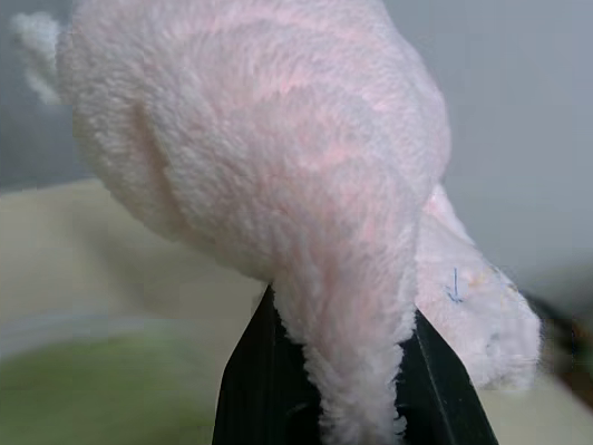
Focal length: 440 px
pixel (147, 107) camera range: 7 cm.
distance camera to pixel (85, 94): 8 cm.
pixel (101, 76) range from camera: 8 cm.
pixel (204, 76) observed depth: 7 cm.
